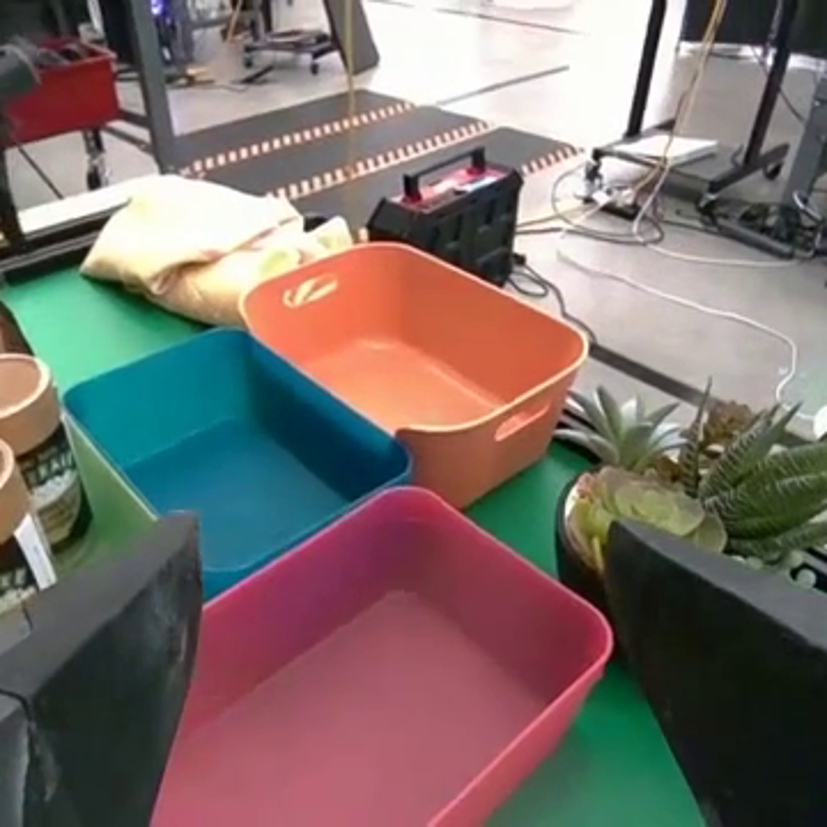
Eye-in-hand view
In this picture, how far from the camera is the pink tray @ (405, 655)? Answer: about 36 cm
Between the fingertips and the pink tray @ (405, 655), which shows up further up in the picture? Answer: the fingertips
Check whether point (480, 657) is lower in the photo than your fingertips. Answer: yes
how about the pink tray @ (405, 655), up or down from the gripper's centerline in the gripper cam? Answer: down
